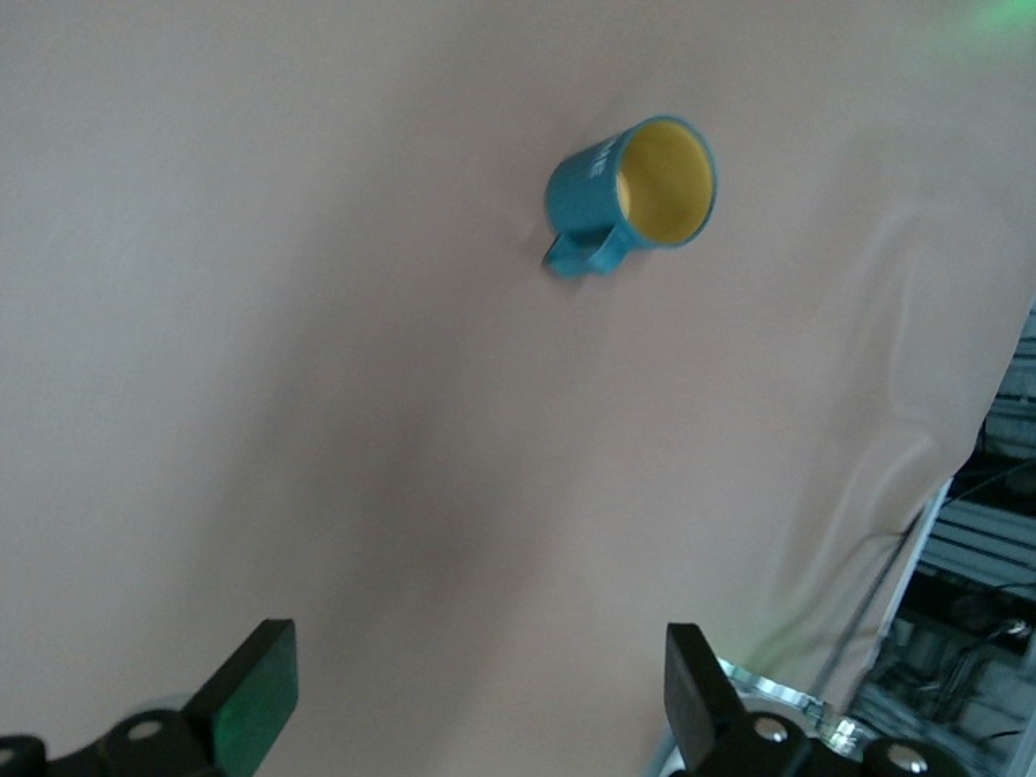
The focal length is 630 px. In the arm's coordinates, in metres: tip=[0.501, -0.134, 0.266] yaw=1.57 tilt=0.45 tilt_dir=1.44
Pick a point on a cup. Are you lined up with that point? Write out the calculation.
Cup: at (638, 190)
Going straight down, the gripper lands at: (323, 437)
Gap right in the image: about 0.224 m
Gap up in the image: about 0.164 m
Image right, in the arm's axes = (cos(yaw), sin(yaw)) = (cos(1.57), sin(1.57)) = (0.001, 1.000)
Image up, in the arm's axes = (-sin(yaw), cos(yaw)) = (-1.000, 0.001)
Move = gap right * image right + gap up * image up = 0.224 * (0.001, 1.000) + 0.164 * (-1.000, 0.001) = (-0.164, 0.224) m
New position = tip + move = (0.501, -0.134) + (-0.164, 0.224) = (0.337, 0.090) m
Length of the move = sqrt((-0.164)^2 + 0.224^2) = 0.278 m
Lined up (within 0.02 m)? 0.278 >= 0.02, so no
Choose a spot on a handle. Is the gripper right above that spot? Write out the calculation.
Handle: at (573, 258)
Going straight down, the gripper lands at: (323, 437)
Gap right in the image: about 0.165 m
Gap up in the image: about 0.114 m
Image right, in the arm's axes = (cos(yaw), sin(yaw)) = (cos(1.57), sin(1.57)) = (0.001, 1.000)
Image up, in the arm's axes = (-sin(yaw), cos(yaw)) = (-1.000, 0.001)
Move = gap right * image right + gap up * image up = 0.165 * (0.001, 1.000) + 0.114 * (-1.000, 0.001) = (-0.114, 0.165) m
New position = tip + move = (0.501, -0.134) + (-0.114, 0.165) = (0.387, 0.031) m
Length of the move = sqrt((-0.114)^2 + 0.165^2) = 0.201 m
Lined up (within 0.02 m)? 0.201 >= 0.02, so no
